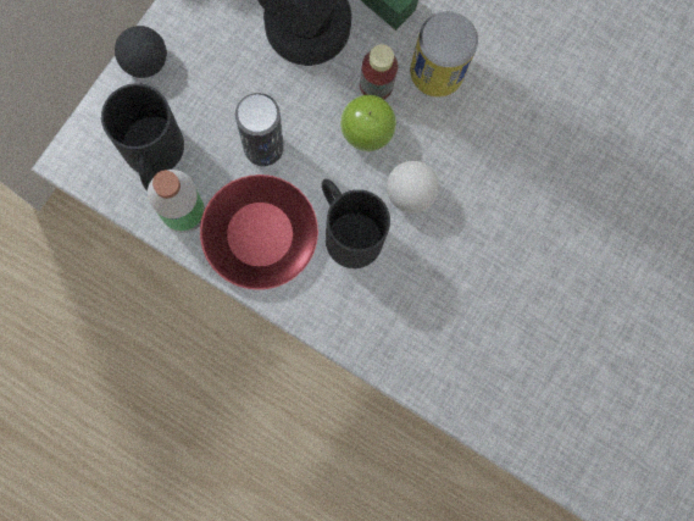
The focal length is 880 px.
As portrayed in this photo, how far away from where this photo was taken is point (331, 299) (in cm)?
112.5

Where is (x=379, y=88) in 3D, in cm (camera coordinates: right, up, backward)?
(4.3, 22.2, -113.0)

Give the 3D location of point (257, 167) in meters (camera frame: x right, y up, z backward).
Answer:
(-0.117, 0.122, -1.153)

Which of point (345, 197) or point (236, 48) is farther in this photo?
point (236, 48)

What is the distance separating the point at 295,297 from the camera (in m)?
1.124

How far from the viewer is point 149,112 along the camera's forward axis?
3.739 feet

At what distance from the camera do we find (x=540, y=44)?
1.200 meters

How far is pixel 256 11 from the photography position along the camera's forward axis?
1.193 m

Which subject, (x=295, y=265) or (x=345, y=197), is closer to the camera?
(x=345, y=197)

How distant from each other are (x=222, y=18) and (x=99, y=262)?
0.971 m

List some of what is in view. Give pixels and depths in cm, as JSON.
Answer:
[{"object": "plate", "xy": [259, 232], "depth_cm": 113.3}, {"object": "bottle", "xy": [378, 72], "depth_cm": 109.8}, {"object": "ball", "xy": [412, 187], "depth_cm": 108.8}]

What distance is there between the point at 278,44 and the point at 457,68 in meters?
0.241

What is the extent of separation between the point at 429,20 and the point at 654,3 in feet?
1.175

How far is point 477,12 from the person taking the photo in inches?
47.43

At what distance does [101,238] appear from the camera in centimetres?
202.0

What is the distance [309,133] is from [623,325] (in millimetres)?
481

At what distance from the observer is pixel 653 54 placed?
1203 mm

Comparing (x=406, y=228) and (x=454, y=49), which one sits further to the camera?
(x=406, y=228)
